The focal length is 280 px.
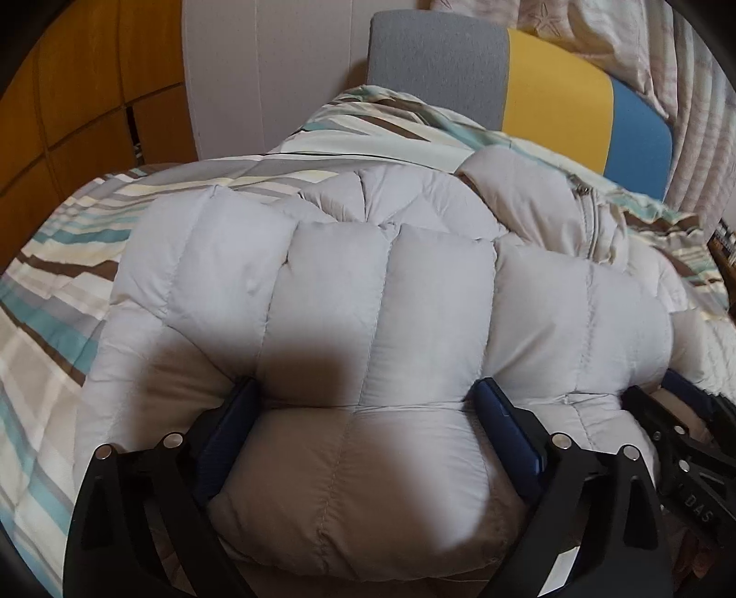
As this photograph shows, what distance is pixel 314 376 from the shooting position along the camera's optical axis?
0.323ft

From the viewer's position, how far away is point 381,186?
15.9 cm

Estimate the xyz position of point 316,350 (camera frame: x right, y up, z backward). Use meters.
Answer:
(-0.018, -0.015, -0.099)

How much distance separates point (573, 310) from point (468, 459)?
0.238 feet

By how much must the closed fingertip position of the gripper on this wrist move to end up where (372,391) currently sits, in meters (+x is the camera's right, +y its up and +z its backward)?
(0.002, 0.006, 0.035)

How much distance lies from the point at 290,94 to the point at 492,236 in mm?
1176

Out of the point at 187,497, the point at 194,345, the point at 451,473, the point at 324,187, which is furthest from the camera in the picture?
the point at 324,187

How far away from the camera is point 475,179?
17.8cm

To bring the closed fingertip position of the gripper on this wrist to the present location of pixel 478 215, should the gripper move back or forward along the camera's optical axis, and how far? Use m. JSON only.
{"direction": "forward", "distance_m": 0.033}

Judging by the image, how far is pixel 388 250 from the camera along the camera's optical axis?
0.108 meters

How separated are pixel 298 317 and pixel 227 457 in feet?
0.183

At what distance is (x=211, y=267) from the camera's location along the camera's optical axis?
0.323ft

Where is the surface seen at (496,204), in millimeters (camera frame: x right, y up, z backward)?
(86, 69, -168)

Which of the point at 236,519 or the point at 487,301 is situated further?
the point at 487,301

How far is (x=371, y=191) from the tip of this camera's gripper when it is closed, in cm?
10.5

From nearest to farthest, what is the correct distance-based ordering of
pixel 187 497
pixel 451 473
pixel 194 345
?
pixel 187 497 < pixel 451 473 < pixel 194 345

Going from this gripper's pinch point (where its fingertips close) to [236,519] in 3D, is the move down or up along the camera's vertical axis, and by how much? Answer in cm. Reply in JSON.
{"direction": "down", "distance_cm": 2.3}

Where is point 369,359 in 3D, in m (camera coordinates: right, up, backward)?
(0.000, -0.018, -0.098)

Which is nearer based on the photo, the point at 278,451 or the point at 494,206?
the point at 278,451

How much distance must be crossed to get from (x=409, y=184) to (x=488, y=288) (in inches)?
3.74

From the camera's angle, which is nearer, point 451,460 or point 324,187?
point 451,460

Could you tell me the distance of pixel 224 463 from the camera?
70 mm

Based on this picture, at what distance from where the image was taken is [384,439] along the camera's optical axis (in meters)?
0.084

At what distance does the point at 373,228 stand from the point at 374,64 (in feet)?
2.495

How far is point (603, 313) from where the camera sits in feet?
0.308

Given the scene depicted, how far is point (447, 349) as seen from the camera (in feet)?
0.323

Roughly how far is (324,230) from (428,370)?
0.069m
